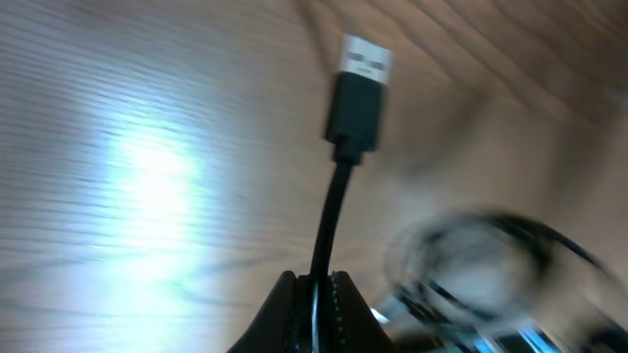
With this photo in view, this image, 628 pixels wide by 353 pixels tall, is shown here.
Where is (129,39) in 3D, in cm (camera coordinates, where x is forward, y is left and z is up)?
(15.2, 9.0, 6.6)

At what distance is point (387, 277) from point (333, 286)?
31.5 cm

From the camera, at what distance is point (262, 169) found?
0.22 m

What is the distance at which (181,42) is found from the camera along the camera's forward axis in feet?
0.53

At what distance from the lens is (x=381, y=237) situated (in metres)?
0.32

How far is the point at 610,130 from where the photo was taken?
1.196 ft

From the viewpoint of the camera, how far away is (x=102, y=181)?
0.613ft

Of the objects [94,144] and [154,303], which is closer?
[94,144]

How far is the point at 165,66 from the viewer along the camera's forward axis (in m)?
0.16

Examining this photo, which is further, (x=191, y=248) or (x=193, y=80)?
(x=191, y=248)

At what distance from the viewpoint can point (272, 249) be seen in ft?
0.90

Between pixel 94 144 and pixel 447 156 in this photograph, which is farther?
pixel 447 156

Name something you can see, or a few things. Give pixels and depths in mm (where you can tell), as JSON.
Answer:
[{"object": "USB plug", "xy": [358, 93], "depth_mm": 101}, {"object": "cord", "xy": [334, 212]}]

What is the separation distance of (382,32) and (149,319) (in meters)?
0.29

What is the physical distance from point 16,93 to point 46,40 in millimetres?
30

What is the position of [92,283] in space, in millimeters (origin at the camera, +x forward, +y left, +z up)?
(226, 160, -77)

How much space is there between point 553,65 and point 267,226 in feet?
0.91

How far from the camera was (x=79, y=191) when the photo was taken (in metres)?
0.18
